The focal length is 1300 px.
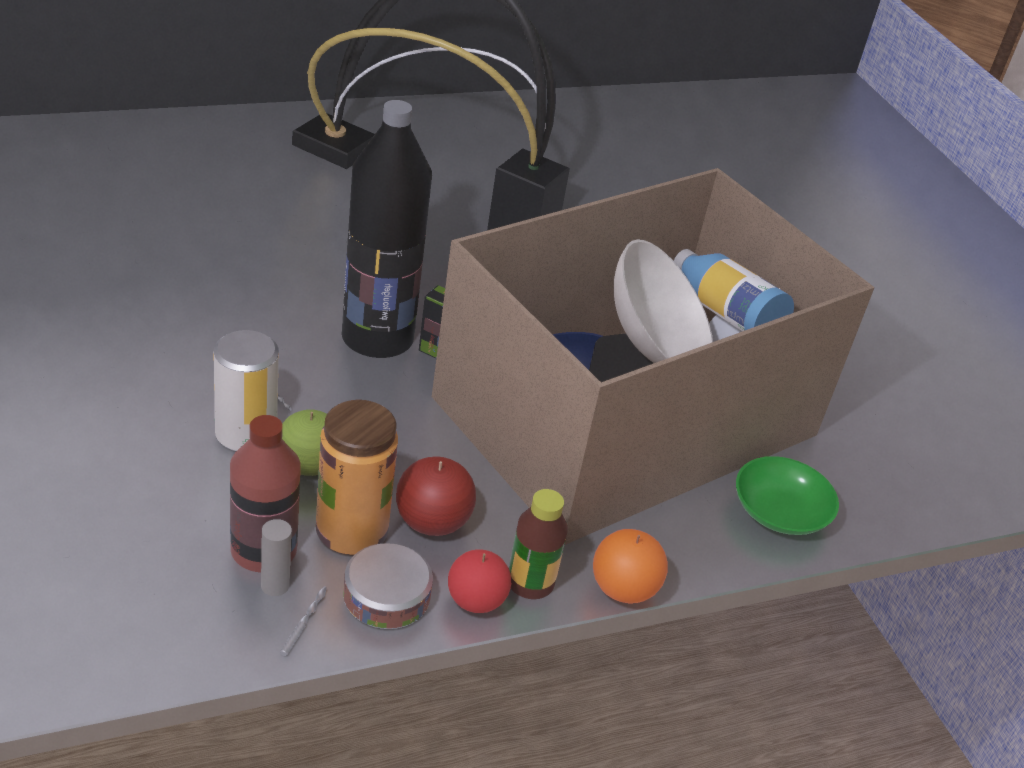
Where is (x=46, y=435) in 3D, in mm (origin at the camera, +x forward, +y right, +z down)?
(1380, -493, 55)

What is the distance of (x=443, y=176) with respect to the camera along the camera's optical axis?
187.7cm

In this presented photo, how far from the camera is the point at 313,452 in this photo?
4.413 ft

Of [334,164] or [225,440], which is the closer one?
[225,440]

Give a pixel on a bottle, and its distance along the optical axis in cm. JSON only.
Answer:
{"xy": [733, 290], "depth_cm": 144.4}

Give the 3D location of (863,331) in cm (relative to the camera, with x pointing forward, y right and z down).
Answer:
(172.6, 46.6, -7.0)

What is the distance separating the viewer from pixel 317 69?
1.96 metres

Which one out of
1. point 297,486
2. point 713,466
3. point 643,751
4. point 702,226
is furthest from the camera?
point 643,751

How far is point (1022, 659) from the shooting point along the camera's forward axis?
211.2 cm

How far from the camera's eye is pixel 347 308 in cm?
152.8

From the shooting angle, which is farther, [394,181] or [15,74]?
[15,74]

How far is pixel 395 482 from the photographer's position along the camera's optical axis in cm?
139.7

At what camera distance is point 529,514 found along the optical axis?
125.1 cm

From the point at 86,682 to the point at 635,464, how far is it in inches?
22.40

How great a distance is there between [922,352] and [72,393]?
106.0 centimetres

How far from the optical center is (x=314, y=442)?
1.34m

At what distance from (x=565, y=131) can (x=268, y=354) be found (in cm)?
84.3

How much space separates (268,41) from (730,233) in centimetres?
77.3
